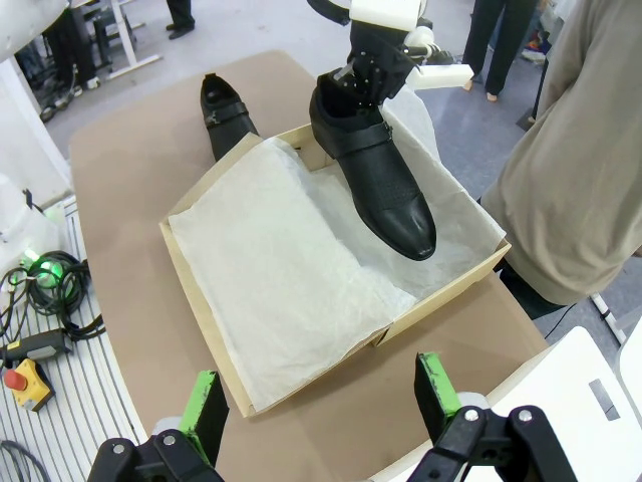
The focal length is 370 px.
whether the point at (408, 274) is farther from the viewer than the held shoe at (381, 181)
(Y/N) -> Y
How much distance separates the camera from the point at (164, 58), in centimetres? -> 230.4 cm
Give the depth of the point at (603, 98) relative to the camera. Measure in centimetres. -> 34.2 cm
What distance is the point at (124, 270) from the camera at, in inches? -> 23.0 in
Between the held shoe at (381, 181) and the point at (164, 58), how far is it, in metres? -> 2.636 m
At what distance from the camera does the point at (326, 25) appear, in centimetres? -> 226.2 cm
